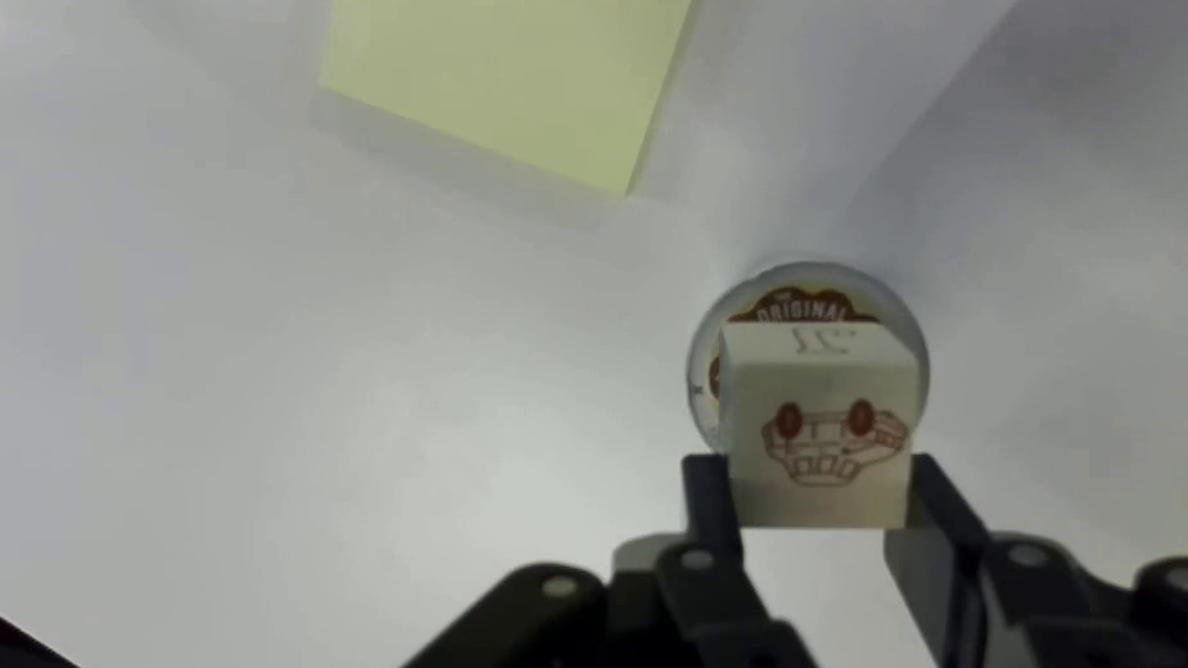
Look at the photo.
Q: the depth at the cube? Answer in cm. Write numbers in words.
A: fifteen centimetres
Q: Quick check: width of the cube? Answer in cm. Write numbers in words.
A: three centimetres
